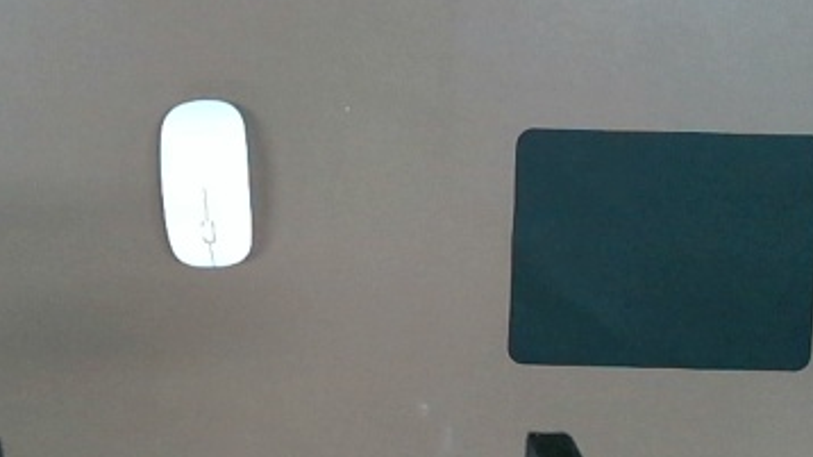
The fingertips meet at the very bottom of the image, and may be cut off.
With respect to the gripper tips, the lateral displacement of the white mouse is 69 millimetres left.
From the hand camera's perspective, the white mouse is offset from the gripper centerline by 16 millimetres up.
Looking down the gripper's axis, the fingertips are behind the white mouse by 420 millimetres.
